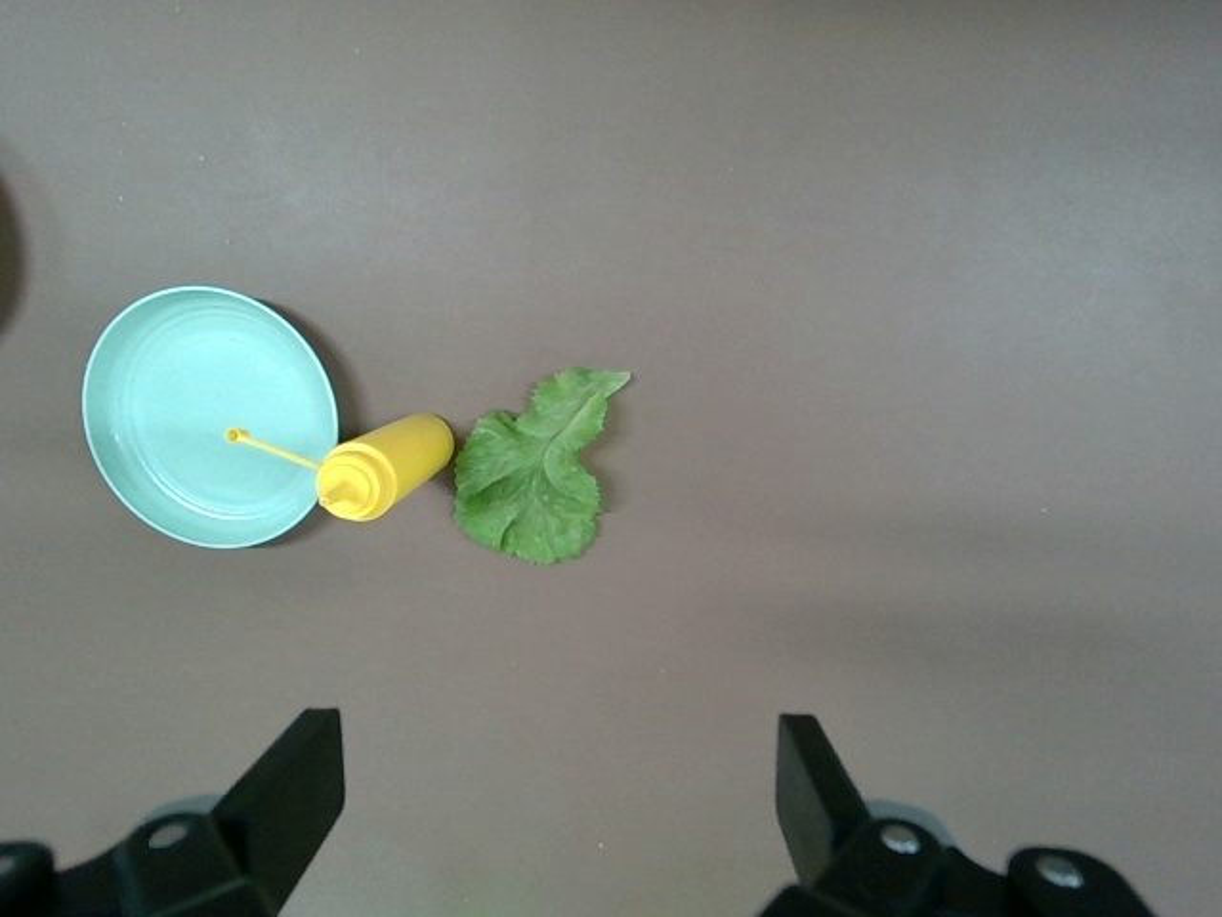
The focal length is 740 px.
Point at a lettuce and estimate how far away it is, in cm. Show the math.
Pixel: (537, 469)
Edges: (513, 557), (551, 378)
Apparent span = √((551 − 513)² + (557 − 378)²) = 183 px
Real span ≈ 14.2 cm
Distance = focal length × real span / apparent span = 740 × 14.2 / 183 = 57.4 cm
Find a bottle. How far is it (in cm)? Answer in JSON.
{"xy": [382, 469], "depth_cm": 42.7}
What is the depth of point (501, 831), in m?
0.629
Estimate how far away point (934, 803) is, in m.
0.599
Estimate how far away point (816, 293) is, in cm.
52.9
